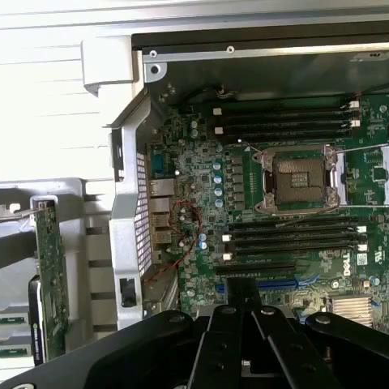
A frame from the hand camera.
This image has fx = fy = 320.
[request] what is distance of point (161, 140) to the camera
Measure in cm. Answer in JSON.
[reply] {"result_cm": 36.5}
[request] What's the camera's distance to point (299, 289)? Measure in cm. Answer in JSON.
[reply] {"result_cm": 35.9}
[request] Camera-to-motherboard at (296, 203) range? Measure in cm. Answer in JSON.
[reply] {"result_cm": 35.5}
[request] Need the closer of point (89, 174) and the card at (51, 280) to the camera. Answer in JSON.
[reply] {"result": "card at (51, 280)"}
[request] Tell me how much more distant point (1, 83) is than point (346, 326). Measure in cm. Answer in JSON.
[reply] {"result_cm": 29.2}
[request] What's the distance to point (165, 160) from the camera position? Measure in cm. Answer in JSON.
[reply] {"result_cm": 36.5}
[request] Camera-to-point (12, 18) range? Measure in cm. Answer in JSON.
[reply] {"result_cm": 38.6}
